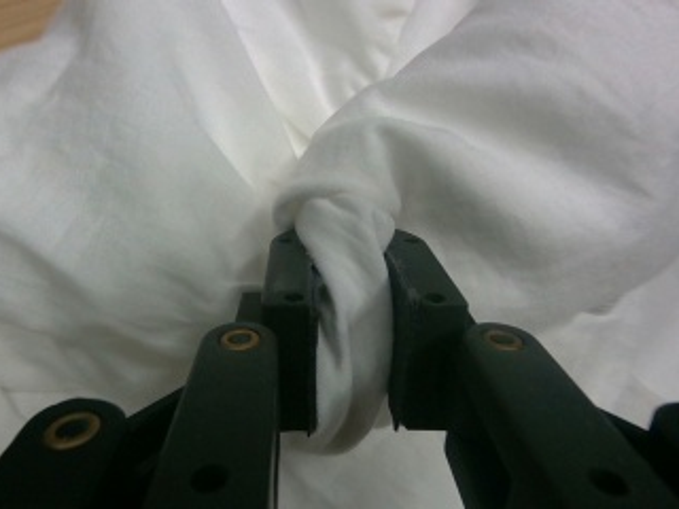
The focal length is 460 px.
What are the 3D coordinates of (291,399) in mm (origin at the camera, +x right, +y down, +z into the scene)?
(-9, 26, 80)

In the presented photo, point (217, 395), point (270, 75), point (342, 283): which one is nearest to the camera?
point (217, 395)

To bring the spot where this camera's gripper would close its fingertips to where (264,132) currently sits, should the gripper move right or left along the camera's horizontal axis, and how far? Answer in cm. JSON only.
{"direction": "left", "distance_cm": 2.4}

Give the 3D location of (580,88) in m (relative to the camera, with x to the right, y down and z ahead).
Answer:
(0.054, -0.037, 0.108)

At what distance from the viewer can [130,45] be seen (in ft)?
0.443

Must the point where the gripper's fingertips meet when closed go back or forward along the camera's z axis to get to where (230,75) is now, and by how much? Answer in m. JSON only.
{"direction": "forward", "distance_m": 0.032}

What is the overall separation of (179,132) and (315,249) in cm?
6.3

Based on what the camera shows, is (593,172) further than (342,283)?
Yes

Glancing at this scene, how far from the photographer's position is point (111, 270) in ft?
0.356

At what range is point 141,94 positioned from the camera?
12.9 cm

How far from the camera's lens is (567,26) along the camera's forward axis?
0.119 m

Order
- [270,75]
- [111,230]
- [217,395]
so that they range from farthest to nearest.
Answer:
[270,75] > [111,230] > [217,395]

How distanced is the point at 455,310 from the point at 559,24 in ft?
0.287

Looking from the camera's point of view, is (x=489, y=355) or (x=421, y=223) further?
(x=421, y=223)

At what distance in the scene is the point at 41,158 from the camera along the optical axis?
0.121 m

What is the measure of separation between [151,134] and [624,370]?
0.161m

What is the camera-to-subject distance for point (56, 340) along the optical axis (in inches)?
4.24

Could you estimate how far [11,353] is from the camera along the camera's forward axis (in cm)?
10.5

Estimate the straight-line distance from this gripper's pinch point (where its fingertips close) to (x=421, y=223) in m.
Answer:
0.026

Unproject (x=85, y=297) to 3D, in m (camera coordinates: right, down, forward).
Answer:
(-0.061, 0.011, 0.106)

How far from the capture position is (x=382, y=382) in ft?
0.287

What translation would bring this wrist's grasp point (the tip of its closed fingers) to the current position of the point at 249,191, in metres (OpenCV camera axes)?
(-0.025, -0.025, 0.014)

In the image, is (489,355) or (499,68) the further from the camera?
(499,68)

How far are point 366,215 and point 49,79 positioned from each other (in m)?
0.116

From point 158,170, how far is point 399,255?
7.1cm

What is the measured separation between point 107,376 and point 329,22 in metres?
0.159

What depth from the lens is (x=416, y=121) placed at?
0.119 meters
